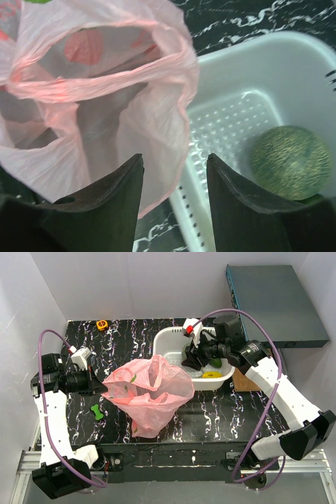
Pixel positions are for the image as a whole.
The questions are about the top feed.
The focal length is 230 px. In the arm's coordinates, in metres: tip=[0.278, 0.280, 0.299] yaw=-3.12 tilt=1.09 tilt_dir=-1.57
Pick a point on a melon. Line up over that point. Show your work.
Melon: pixel (290, 162)
Where the gripper would land: (170, 166)
Gap right in the picture ≈ 0.171 m
Gap up in the picture ≈ 0.005 m
Picture right, in the arm's axes = (cos(yaw), sin(yaw)) = (cos(-3.12), sin(-3.12)) = (-1.000, -0.022)
Picture up, in the arm's axes = (-sin(yaw), cos(yaw)) = (0.022, -1.000)
Move = gap right * picture right + gap up * picture up = 0.171 * (-1.000, -0.022) + 0.005 * (0.022, -1.000) = (-0.171, -0.009) m
New position = tip + move = (0.278, 0.280) + (-0.171, -0.009) = (0.107, 0.271) m
Distance to move = sqrt((-0.171)^2 + (-0.009)^2) = 0.171 m
Lined up already (within 0.02 m)? 0.171 >= 0.02, so no
